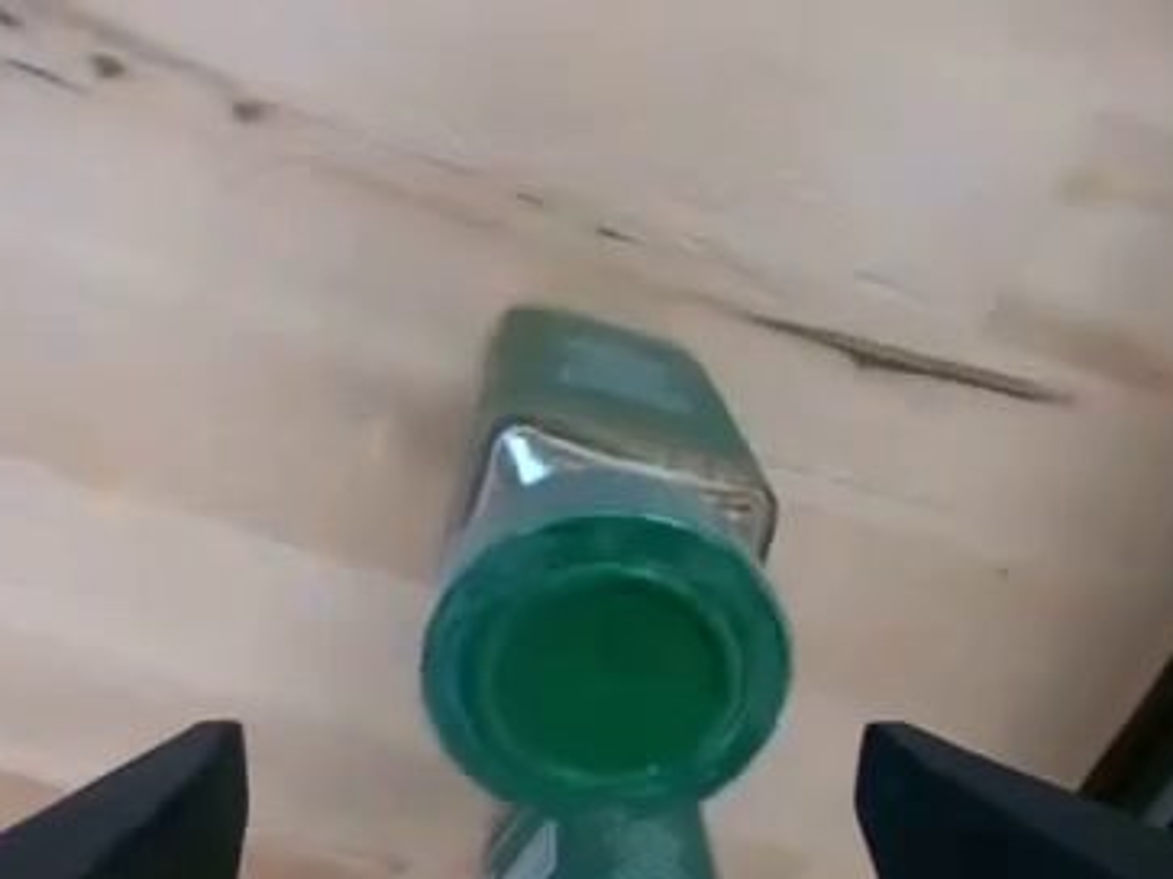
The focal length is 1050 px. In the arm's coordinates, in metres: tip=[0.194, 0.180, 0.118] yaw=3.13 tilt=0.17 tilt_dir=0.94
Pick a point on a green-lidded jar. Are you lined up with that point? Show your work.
Green-lidded jar: pixel (609, 677)
Going straight down, the gripper lands at: (563, 666)
Error right in the picture ≈ 0.006 m
Error up in the picture ≈ -0.001 m
Picture right, in the arm's axes = (cos(yaw), sin(yaw)) = (cos(3.13), sin(3.13)) = (-1.000, 0.012)
Picture up, in the arm's axes = (-sin(yaw), cos(yaw)) = (-0.012, -1.000)
Move = error right × picture right + error up × picture up = 0.006 × (-1.000, 0.012) + (-0.001) × (-0.012, -1.000) = (-0.006, 0.001) m
Target = tip + move = (0.194, 0.180) + (-0.006, 0.001) = (0.188, 0.181) m
Length of the move = √((-0.006)² + 0.001²) = 0.006 m
Lined up (within 0.02 m)? 0.006 < 0.02, so yes
